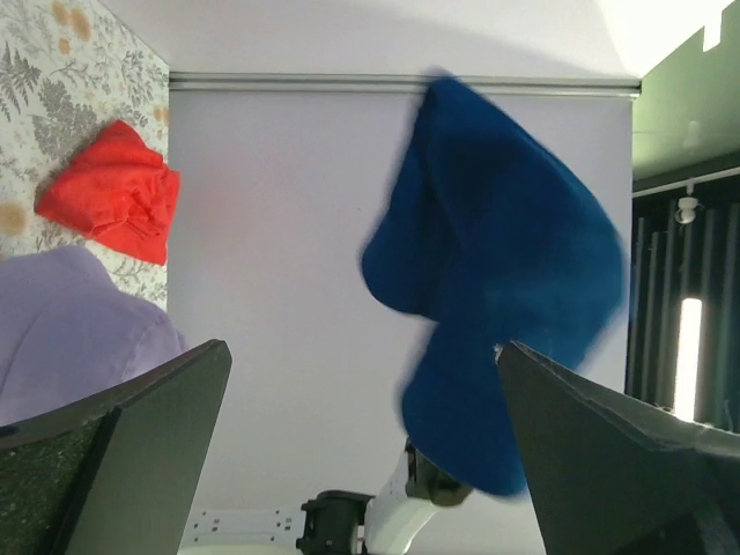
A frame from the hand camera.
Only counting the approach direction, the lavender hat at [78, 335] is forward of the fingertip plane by 4.5 inches.
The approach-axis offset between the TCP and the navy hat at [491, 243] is 2.3 inches.
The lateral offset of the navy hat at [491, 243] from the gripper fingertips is 2.2 inches right.
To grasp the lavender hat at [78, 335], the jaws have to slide left.
